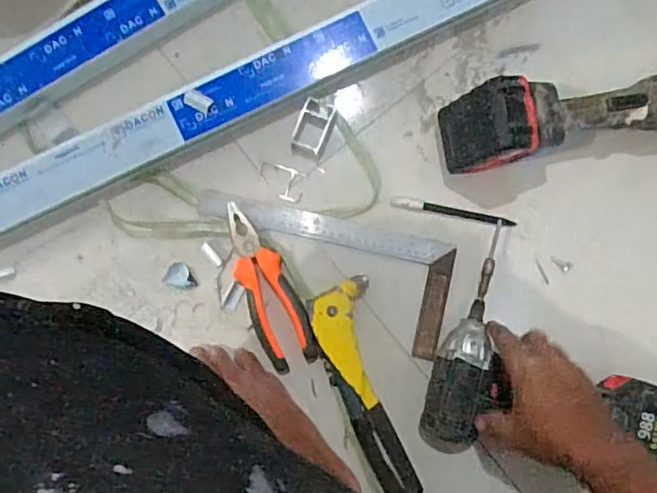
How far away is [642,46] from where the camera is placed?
2.146 feet

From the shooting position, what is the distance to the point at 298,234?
0.67 m

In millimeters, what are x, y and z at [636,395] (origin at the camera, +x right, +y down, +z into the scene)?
(318, 154, 573)

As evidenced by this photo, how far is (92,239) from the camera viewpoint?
66.8cm

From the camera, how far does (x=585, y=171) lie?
2.157ft

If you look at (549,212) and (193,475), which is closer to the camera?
(193,475)

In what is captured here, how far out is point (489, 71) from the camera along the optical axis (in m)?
0.66

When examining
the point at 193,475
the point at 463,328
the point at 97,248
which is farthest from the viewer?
the point at 97,248

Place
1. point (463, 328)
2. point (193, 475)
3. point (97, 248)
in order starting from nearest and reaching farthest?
1. point (193, 475)
2. point (463, 328)
3. point (97, 248)

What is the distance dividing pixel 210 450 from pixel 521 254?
469 mm

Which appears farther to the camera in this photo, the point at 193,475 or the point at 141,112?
the point at 141,112

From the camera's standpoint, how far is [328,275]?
2.176 ft

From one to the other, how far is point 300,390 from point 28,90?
45.1 cm

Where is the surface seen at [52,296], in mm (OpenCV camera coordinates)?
(-323, 59, 680)

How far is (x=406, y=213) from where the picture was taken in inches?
25.96

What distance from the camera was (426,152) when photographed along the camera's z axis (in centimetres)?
66.7

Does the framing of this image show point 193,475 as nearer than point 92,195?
Yes

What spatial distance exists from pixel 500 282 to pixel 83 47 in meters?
0.54

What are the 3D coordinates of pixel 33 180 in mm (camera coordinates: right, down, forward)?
(-328, -73, 646)

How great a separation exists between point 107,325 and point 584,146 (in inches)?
22.13

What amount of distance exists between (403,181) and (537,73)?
204 millimetres

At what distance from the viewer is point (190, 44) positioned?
26.62 inches

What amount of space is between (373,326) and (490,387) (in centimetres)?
14.7
